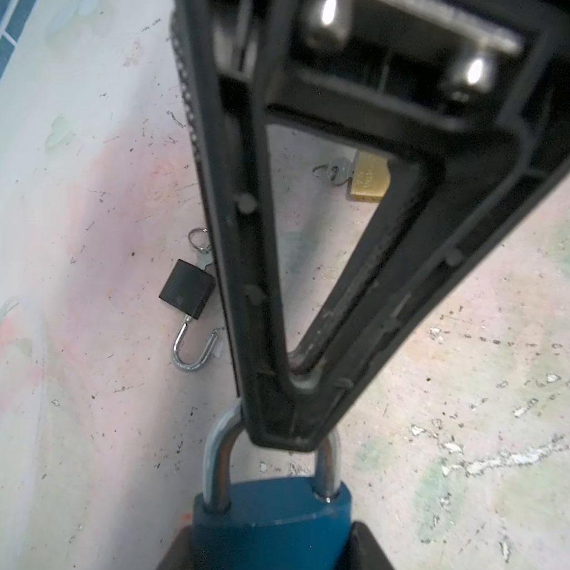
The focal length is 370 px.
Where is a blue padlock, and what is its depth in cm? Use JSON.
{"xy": [271, 529], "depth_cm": 8.0}
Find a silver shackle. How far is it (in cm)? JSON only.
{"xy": [227, 429], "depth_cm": 8.7}
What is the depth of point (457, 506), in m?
0.167
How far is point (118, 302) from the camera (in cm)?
27.9
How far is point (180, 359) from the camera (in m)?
0.243
